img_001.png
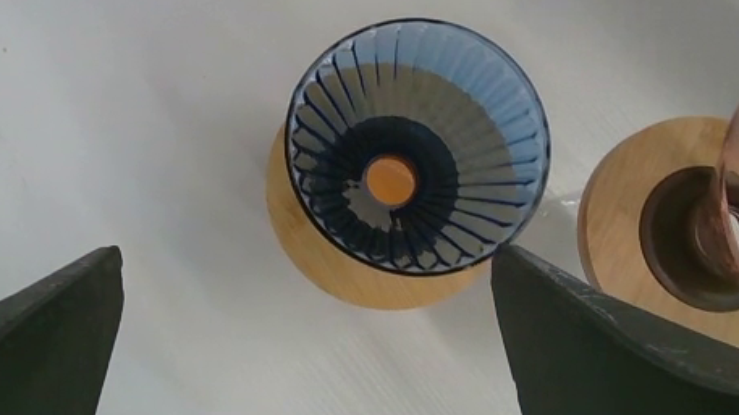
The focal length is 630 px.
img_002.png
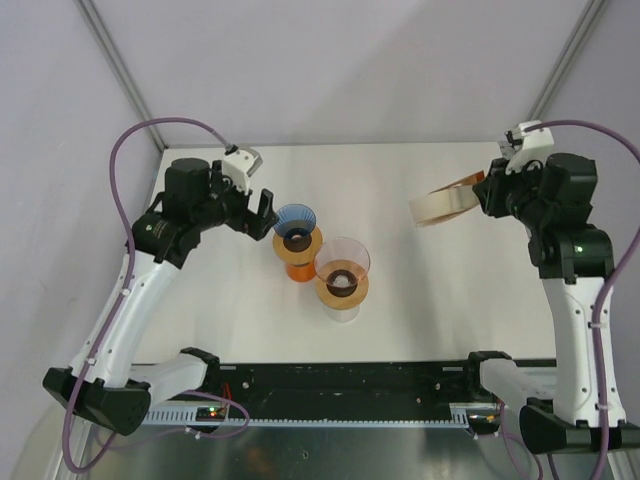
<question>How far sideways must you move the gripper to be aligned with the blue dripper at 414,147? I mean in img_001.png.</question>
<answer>right 0.049 metres</answer>
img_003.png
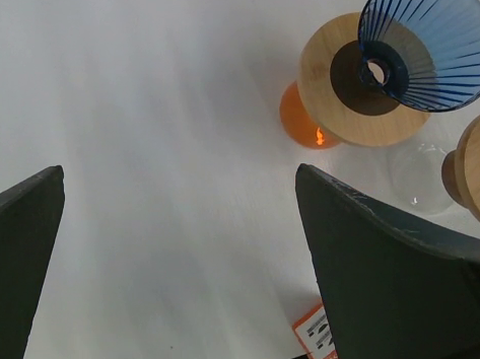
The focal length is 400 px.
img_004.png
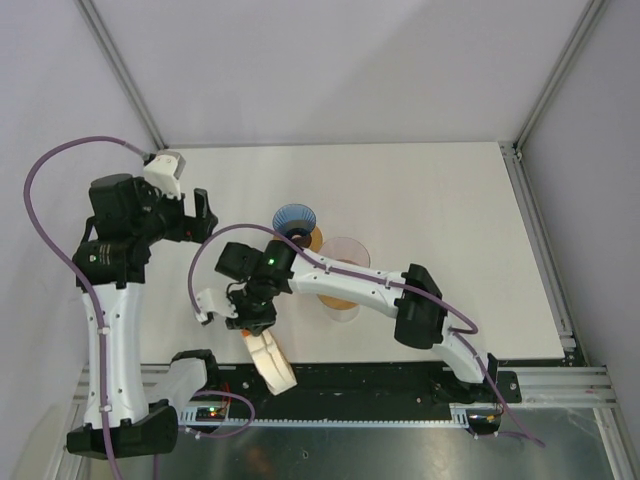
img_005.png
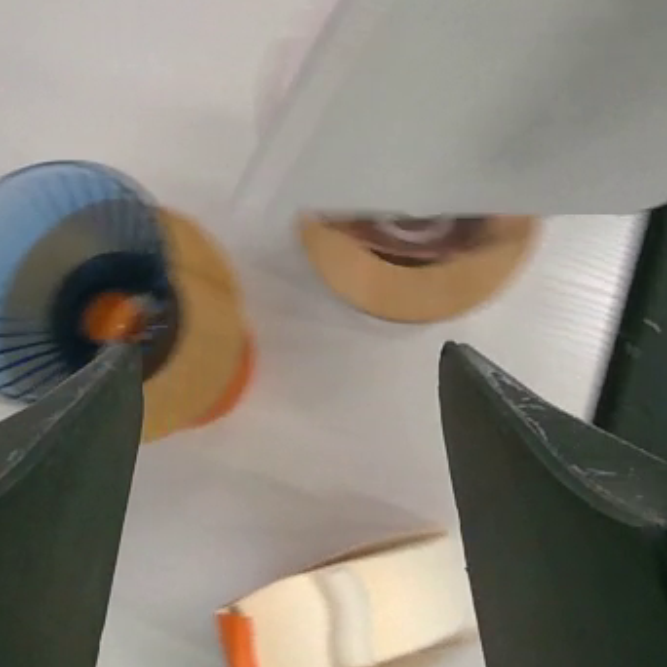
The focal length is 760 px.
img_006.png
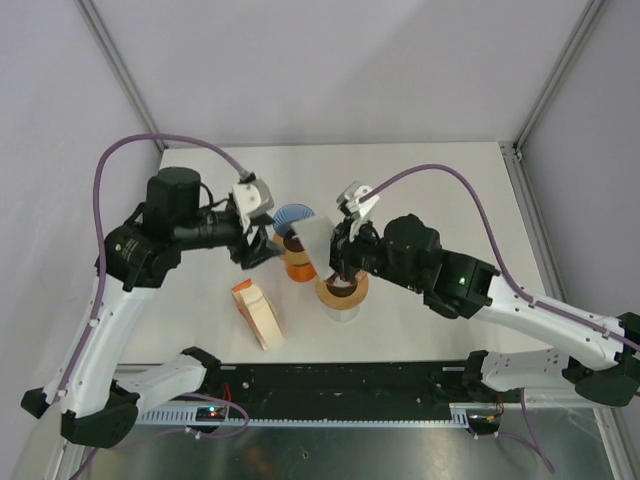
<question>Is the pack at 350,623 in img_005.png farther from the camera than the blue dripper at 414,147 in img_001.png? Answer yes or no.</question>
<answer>yes</answer>
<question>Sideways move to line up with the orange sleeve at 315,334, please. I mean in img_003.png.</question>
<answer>right 0.147 metres</answer>
